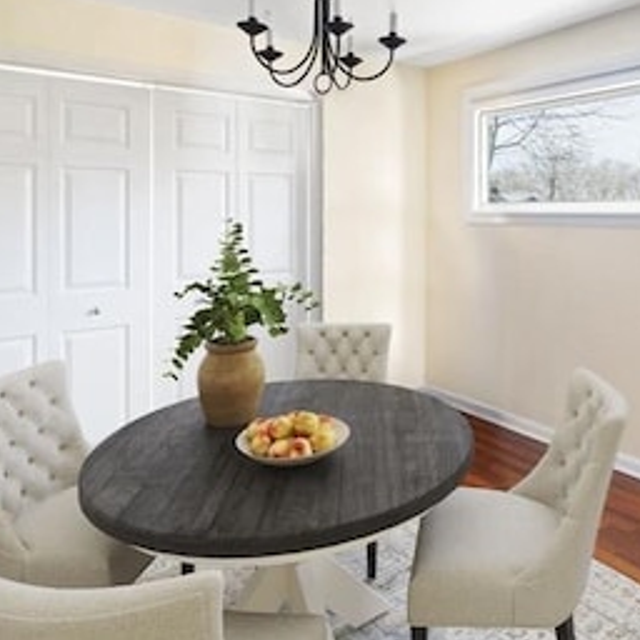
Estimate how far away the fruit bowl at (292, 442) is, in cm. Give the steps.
Endpoints: (238, 452), (349, 426)
Physical span: about 29.7 cm
Span in the image = sqrt((349 - 238)^2 + (452 - 426)^2) = 114 px
Focal length: about 640 px
Depth = focal length * physical span / span in the image = 640 * 29.7 / 114 = 166.7 cm
